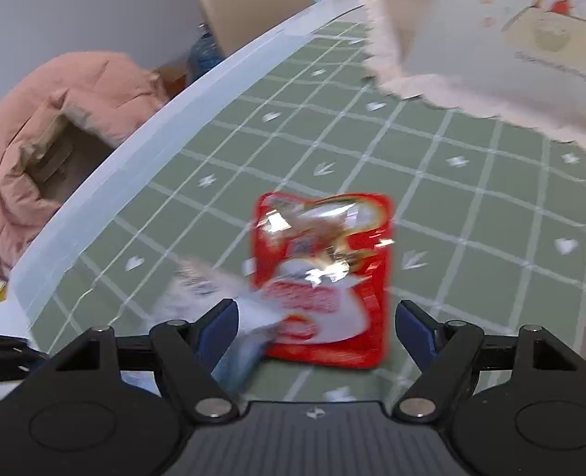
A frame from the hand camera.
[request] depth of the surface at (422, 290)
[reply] Seen from the camera, the surface at (422, 290) lies at a depth of 19.8 cm.
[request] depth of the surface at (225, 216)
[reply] Seen from the camera, the surface at (225, 216) lies at a depth of 27.4 cm.
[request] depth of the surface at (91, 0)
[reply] Seen from the camera, the surface at (91, 0) lies at a depth of 126.8 cm.
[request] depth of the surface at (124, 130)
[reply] Seen from the camera, the surface at (124, 130) lies at a depth of 53.5 cm.
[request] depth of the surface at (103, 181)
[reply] Seen from the camera, the surface at (103, 181) lies at a depth of 35.8 cm.
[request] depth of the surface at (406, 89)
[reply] Seen from the camera, the surface at (406, 89) lies at a depth of 31.9 cm.
